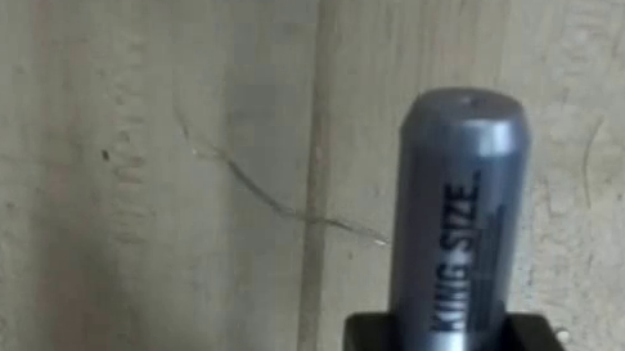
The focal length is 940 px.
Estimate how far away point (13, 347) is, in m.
0.287
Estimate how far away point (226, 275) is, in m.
0.269
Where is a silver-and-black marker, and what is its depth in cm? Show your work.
Position in the image: (466, 140)
Edges: (392, 277), (505, 291)
Span in pixels = sqrt((505 - 392)^2 + (291 - 277)^2) = 114 px
Actual span ≈ 1.9 cm
Distance from the camera = focal length * actual span / span in pixels = 940 * 1.9 / 114 = 15.7 cm
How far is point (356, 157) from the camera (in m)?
0.252
